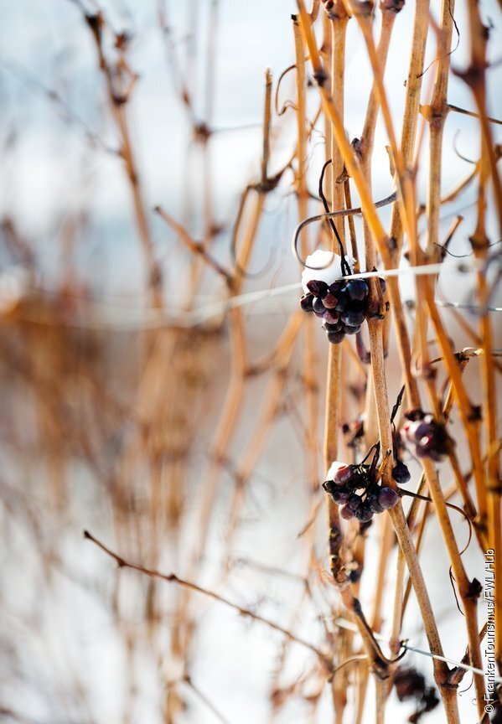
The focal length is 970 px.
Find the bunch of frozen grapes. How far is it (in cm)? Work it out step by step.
Location: (366, 493)
Edges: (328, 473), (393, 507)
Size in the image = √((393 − 328)² + (507 − 473)²) = 73 px
True size ≈ 4.3 cm
Depth = focal length × true size / size in the image = 970 × 4.3 / 73 = 57.1 cm
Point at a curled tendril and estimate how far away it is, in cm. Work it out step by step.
Location: (331, 223)
Edges: (323, 166), (346, 275)
Size in the image = √((346 − 323)² + (275 − 166)²) = 111 px
True size ≈ 6.6 cm
Depth = focal length × true size / size in the image = 970 × 6.6 / 111 = 57.7 cm
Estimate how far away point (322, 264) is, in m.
0.579
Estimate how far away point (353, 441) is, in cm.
66.1
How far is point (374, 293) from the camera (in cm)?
56.1
